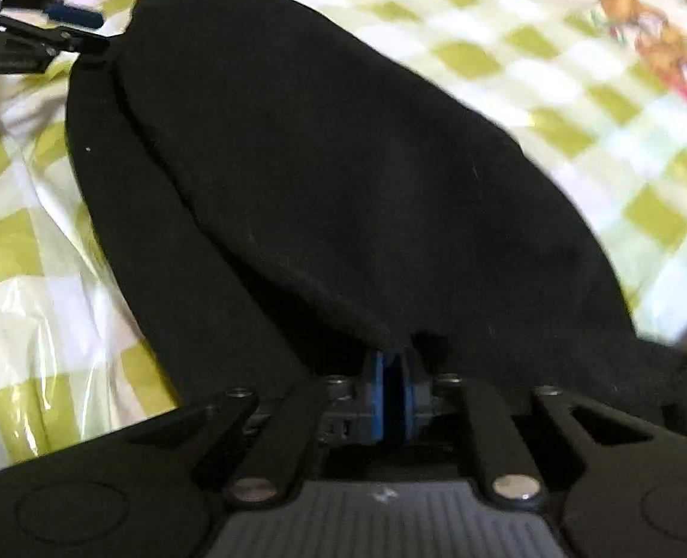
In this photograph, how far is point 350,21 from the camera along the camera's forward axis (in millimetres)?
381

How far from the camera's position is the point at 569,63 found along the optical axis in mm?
392

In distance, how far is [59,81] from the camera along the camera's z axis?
32.9cm

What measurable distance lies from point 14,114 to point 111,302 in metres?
0.241

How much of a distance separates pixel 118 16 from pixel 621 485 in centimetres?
54.0

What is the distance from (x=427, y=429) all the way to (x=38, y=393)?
7.88 inches

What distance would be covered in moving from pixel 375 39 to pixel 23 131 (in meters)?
0.323

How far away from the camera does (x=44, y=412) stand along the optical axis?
0.604 ft

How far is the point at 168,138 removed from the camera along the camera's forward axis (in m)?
0.224

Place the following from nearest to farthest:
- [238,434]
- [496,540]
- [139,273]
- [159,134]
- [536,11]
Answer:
[496,540] → [238,434] → [139,273] → [159,134] → [536,11]

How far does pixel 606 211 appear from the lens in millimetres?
287

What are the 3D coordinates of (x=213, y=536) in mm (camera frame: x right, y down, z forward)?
(-17, 33, 49)

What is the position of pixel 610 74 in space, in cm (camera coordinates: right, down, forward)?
(29.4, -22.6, 39.5)

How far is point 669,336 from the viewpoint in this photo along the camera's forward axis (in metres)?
0.237

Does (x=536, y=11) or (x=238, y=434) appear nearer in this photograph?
(x=238, y=434)

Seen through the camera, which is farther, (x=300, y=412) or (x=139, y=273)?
(x=139, y=273)

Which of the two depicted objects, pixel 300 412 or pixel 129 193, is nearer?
pixel 300 412

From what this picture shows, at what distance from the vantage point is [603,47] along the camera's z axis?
0.425 metres

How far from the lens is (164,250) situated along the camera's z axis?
20.1cm

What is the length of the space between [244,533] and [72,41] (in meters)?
0.359

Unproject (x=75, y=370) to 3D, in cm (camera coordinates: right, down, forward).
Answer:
(-14.1, 4.9, 20.2)

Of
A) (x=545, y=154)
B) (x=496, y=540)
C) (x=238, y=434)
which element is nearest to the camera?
(x=496, y=540)

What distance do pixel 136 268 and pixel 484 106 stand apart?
0.284 m
